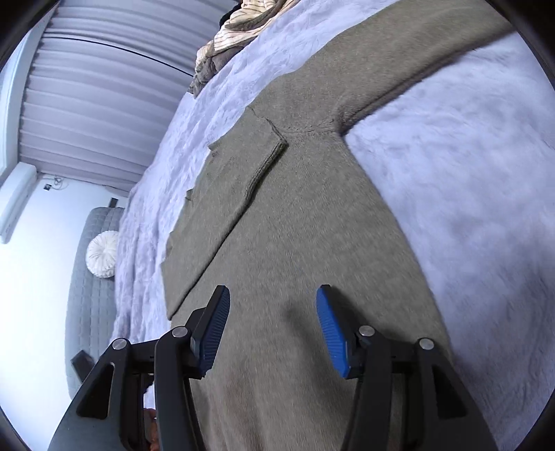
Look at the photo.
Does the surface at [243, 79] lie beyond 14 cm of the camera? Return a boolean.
true
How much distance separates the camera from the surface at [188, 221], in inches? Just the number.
15.6
